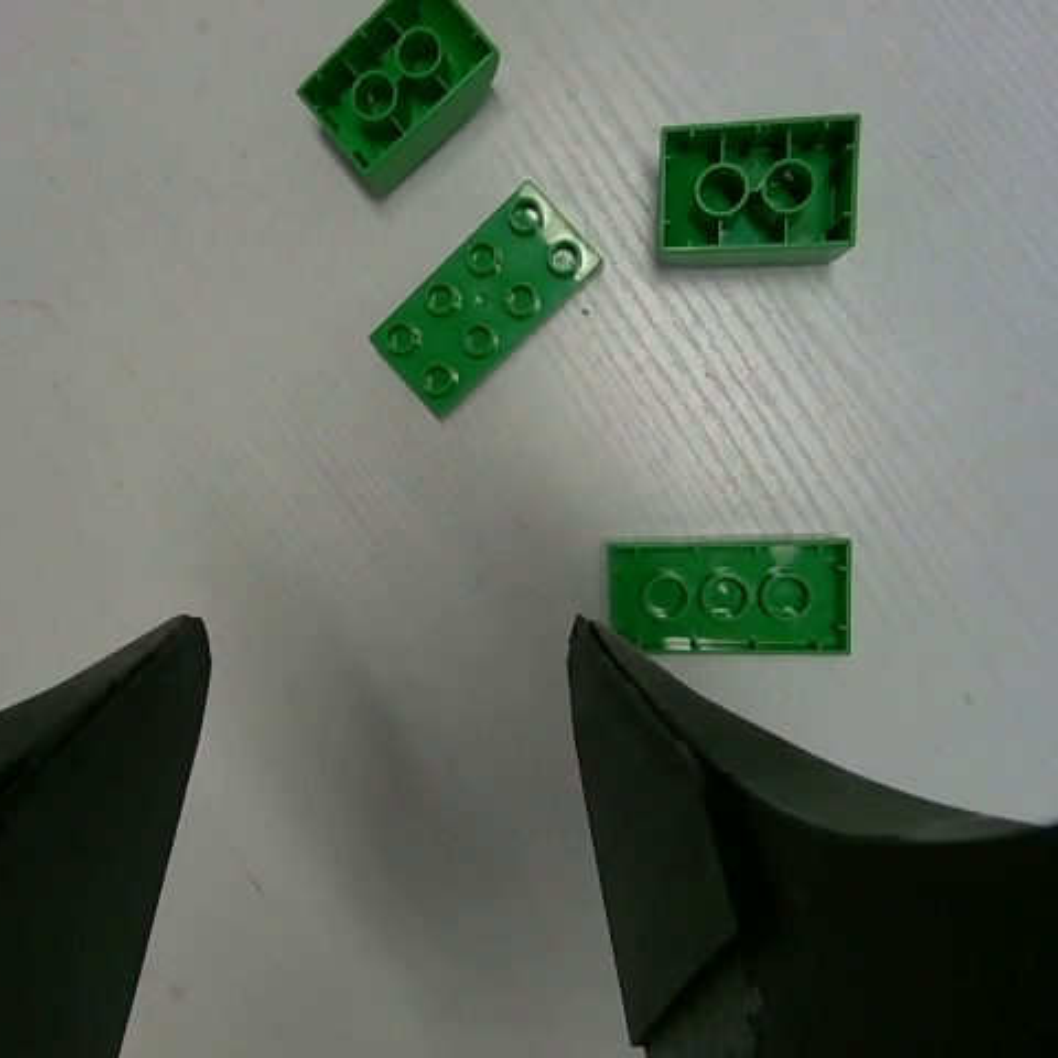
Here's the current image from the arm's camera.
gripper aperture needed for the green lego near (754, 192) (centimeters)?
4.7 cm or so.

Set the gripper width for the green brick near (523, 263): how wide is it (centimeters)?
Somewhere near 3.2 cm.

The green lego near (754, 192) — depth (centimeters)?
21.7 cm, roughly.

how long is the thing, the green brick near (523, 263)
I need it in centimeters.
Roughly 6.3 cm at its longest.

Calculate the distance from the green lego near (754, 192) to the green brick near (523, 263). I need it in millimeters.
Approximately 62 mm.

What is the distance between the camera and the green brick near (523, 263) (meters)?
Estimated at 0.240 m.

